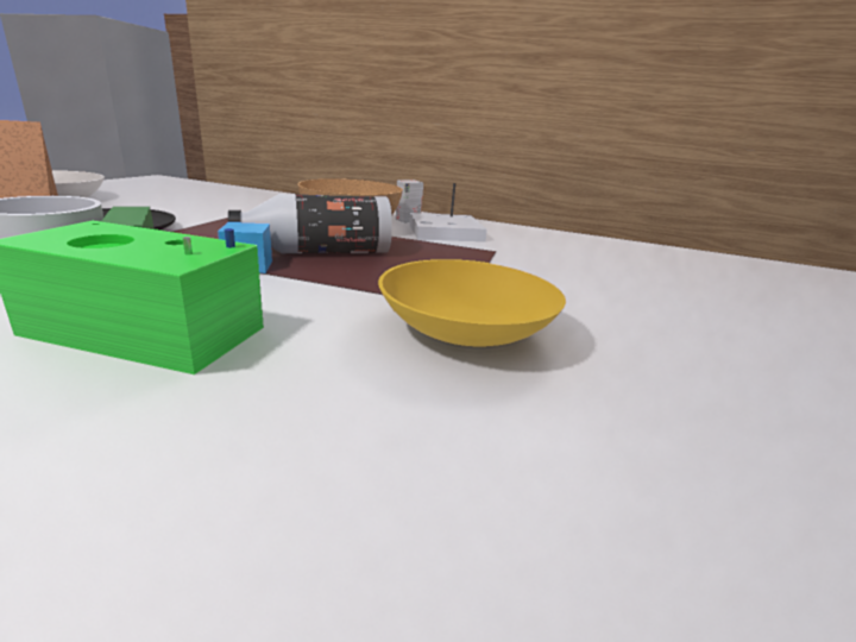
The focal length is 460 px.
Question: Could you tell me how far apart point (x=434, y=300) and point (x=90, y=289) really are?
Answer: 25.1 cm.

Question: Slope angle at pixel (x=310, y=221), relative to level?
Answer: 72 degrees.

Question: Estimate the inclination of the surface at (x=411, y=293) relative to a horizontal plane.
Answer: 42 degrees.

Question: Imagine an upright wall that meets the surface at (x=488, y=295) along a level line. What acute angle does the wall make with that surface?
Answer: 53 degrees.

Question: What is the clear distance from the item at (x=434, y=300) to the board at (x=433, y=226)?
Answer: 23.1 cm.

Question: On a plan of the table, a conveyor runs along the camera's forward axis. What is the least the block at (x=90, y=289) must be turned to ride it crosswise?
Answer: 14 degrees.

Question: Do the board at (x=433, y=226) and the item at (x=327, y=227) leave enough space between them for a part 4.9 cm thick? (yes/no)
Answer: Yes.

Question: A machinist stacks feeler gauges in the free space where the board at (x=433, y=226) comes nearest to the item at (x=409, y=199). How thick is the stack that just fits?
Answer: 1.4 cm.

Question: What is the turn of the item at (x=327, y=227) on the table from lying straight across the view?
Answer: 17 degrees.

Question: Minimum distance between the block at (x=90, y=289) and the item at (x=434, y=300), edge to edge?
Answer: 8.8 cm.

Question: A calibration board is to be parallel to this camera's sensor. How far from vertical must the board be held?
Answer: 24 degrees.

